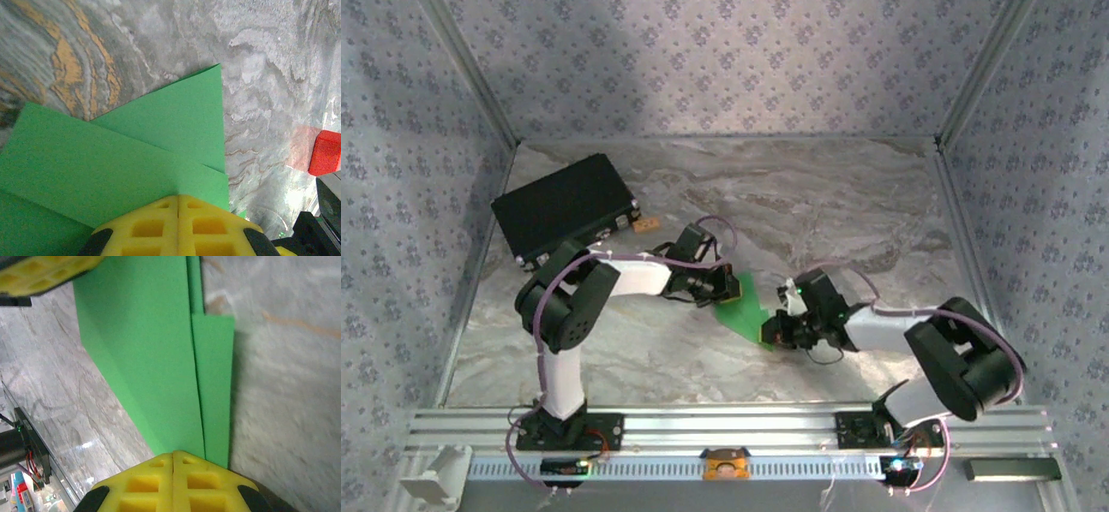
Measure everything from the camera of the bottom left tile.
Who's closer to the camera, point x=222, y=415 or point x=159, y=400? Point x=222, y=415, by the look of it.
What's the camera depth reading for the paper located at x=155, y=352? 8.9 cm or so.
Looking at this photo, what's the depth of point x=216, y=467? Close to 7.5 cm.
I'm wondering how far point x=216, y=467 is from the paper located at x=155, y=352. My estimate is 5.1 cm.
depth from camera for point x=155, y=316 Somewhere near 8.5 cm.
